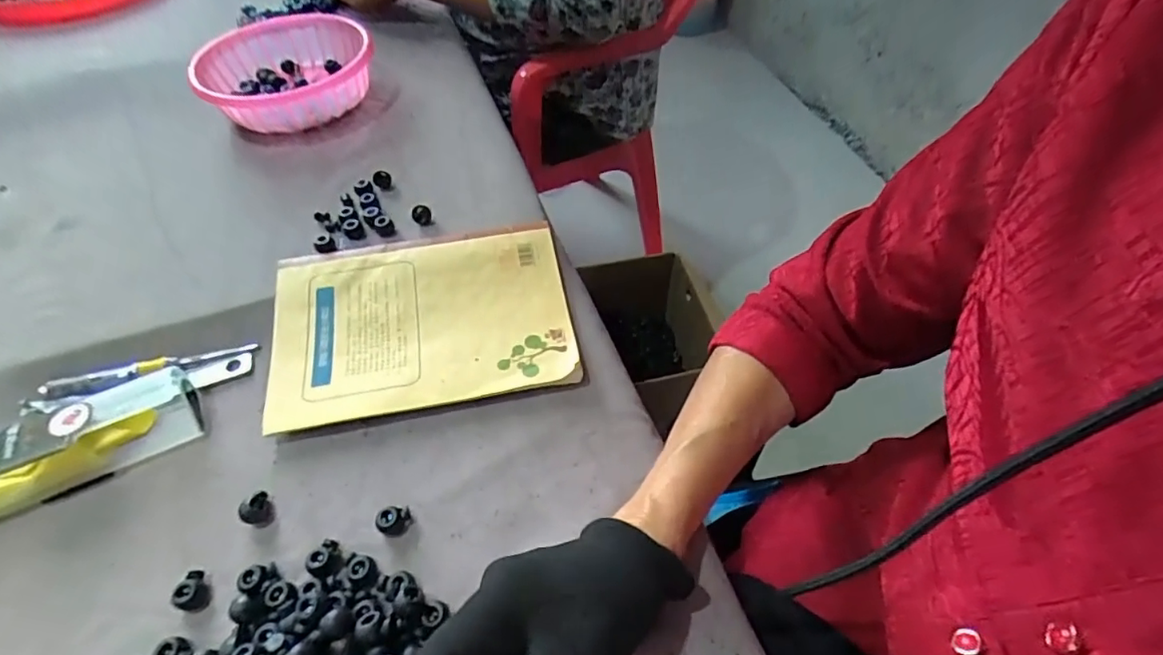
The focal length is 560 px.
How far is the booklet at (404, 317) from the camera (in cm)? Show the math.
Edges: (271, 350), (567, 297)
Actual size ≈ 21.5 cm
Size in pixels = √((567 - 271)² + (350 - 297)²) = 301 px
Depth = focal length · actual size / size in pixels = 560 · 21.5 / 301 = 40.0 cm
